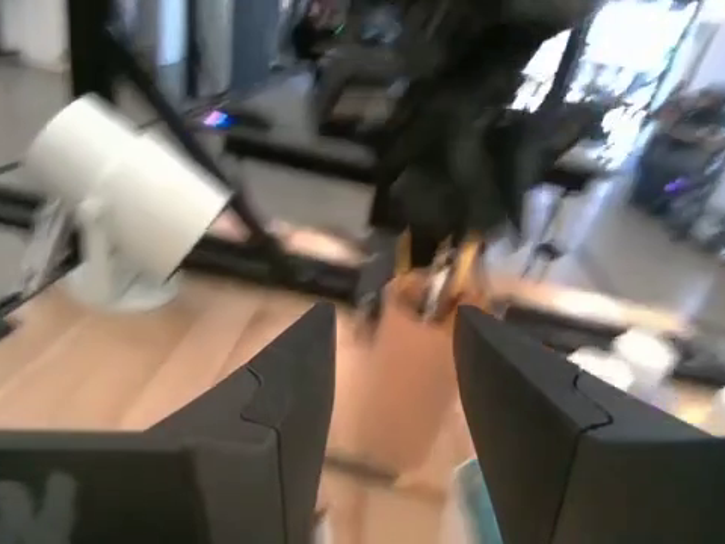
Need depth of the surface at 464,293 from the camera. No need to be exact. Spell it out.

thirty-four centimetres

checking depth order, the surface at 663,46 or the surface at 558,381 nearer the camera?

the surface at 558,381

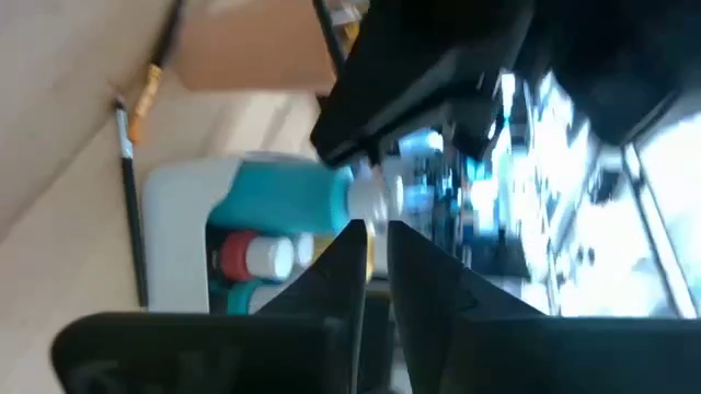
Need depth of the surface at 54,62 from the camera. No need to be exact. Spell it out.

nineteen centimetres

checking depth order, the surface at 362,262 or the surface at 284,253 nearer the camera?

the surface at 362,262

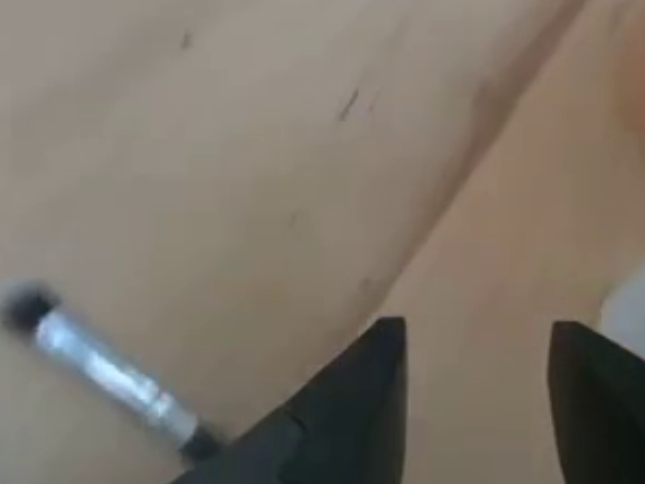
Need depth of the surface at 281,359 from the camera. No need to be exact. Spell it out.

thirteen centimetres

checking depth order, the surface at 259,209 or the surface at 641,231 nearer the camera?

the surface at 259,209

